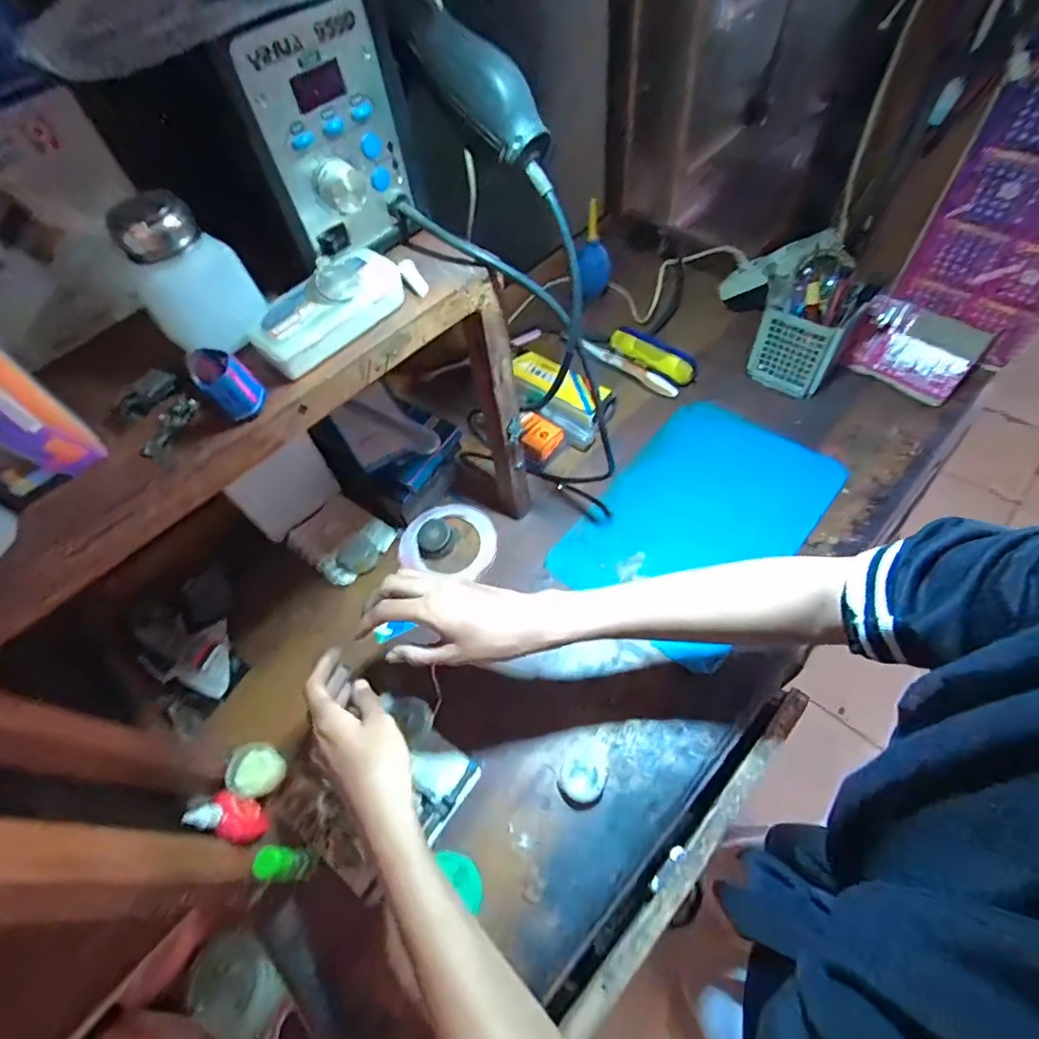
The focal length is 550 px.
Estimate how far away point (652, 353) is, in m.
0.70
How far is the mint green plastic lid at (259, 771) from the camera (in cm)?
48.1
